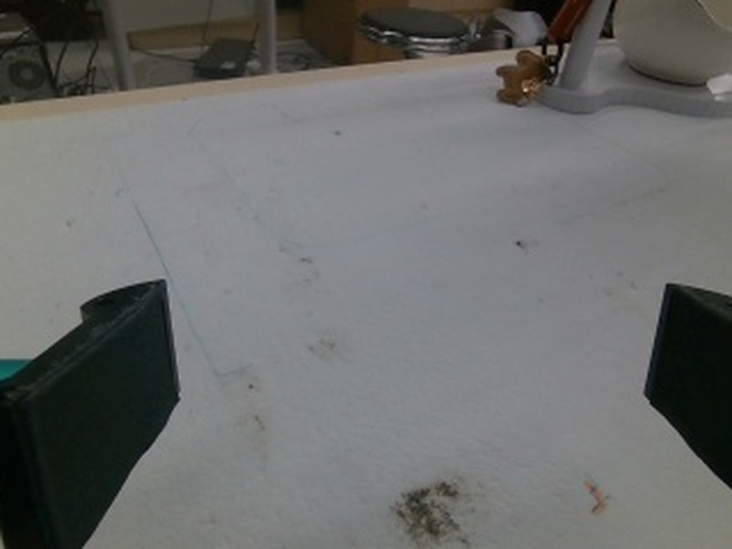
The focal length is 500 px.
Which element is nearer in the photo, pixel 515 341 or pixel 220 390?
pixel 220 390

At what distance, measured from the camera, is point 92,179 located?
279 mm

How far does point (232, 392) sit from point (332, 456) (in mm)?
45

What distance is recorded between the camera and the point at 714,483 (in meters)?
0.171

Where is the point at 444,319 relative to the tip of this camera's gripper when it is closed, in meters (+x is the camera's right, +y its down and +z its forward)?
(0.026, 0.012, 0.106)

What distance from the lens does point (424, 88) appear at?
436 mm

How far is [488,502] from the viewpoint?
159 millimetres

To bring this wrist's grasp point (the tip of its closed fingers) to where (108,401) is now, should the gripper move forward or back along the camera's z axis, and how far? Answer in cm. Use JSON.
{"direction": "back", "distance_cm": 4.4}

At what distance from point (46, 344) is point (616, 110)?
0.456m

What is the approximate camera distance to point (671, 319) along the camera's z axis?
0.281 ft

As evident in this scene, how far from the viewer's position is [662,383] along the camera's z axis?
8.8cm

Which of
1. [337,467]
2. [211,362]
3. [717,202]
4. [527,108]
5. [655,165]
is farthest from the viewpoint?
[527,108]

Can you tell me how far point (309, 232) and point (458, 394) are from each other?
4.62 inches

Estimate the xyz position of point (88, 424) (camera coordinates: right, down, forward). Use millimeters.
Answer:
(-37, 20, 65)

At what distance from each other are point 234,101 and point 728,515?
1.227 ft

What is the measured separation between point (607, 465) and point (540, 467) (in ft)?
0.080

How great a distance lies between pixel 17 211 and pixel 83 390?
239 mm

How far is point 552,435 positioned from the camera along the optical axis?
0.179m

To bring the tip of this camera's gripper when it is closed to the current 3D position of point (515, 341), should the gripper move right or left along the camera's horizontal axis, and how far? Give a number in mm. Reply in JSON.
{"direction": "right", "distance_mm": 56}

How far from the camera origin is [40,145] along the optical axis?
0.304 m

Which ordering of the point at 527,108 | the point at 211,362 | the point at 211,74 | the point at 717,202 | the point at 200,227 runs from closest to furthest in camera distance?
the point at 211,362
the point at 200,227
the point at 717,202
the point at 527,108
the point at 211,74

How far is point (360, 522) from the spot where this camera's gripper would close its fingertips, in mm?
78

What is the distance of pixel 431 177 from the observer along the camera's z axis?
0.315m

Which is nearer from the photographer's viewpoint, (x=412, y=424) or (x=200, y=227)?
(x=412, y=424)

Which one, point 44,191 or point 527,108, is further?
point 527,108

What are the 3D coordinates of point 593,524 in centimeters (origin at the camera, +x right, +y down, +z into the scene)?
(7.2, 7.9, 15.6)

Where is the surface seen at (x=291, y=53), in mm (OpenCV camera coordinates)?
(-355, -1053, 2358)
